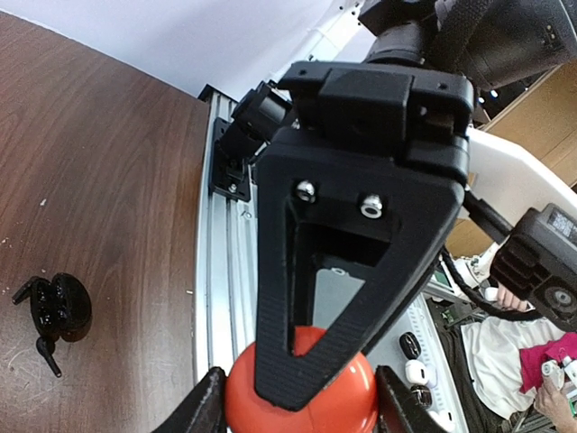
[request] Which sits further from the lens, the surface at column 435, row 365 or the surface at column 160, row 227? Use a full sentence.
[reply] When the surface at column 160, row 227 and the surface at column 435, row 365 are compared by camera distance, the farther is the surface at column 435, row 365.
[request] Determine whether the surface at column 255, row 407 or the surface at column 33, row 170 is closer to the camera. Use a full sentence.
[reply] Between the surface at column 33, row 170 and the surface at column 255, row 407, the nearer to the camera turns out to be the surface at column 255, row 407.
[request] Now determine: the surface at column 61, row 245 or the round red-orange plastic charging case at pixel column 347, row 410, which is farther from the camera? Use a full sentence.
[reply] Of the surface at column 61, row 245 and the round red-orange plastic charging case at pixel column 347, row 410, the one sitting further away is the surface at column 61, row 245.
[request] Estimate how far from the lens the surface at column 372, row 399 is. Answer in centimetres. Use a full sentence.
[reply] Seen from the camera, the surface at column 372, row 399 lies at a depth of 8.1 centimeters.
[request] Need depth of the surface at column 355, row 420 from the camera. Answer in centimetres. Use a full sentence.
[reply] The z-distance from the camera to the surface at column 355, row 420 is 7.6 centimeters.
